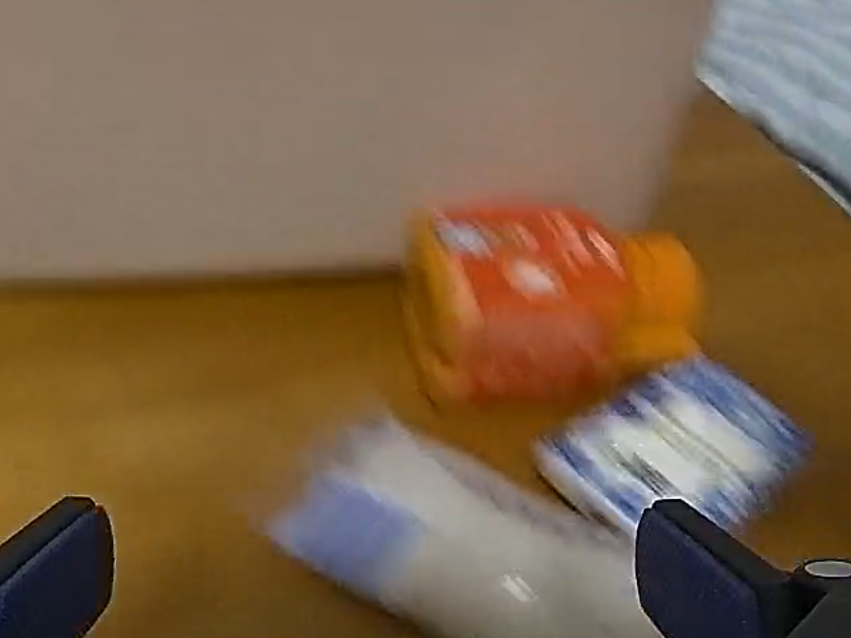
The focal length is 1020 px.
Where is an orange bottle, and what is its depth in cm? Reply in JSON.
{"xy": [527, 299], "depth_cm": 27.1}
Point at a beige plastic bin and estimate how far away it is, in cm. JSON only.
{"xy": [147, 29], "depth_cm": 24.8}
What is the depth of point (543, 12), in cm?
26.5
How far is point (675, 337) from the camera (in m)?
0.287
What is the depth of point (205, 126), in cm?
27.3
